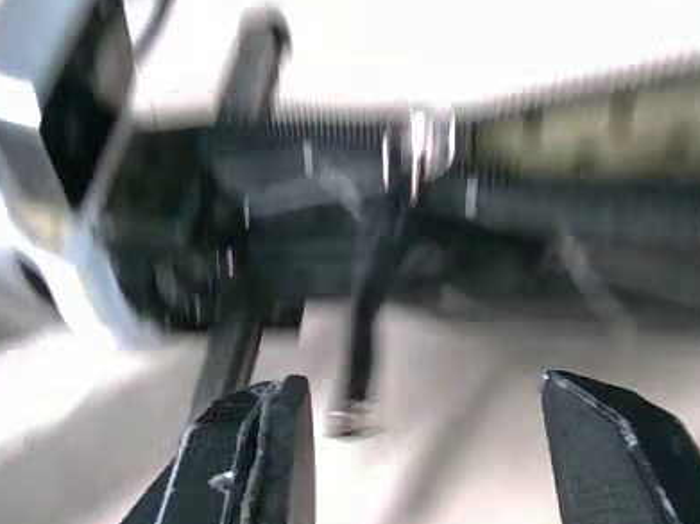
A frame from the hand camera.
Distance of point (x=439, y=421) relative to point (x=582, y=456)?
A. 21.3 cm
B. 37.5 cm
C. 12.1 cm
C. 12.1 cm
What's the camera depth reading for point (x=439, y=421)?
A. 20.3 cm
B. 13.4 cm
A. 20.3 cm
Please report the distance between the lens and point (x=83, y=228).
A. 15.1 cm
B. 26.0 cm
A. 15.1 cm
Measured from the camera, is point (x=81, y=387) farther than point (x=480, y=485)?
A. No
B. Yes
B. Yes
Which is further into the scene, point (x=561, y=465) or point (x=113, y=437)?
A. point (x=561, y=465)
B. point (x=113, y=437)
B. point (x=113, y=437)
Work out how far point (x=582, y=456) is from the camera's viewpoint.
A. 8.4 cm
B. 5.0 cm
A. 8.4 cm
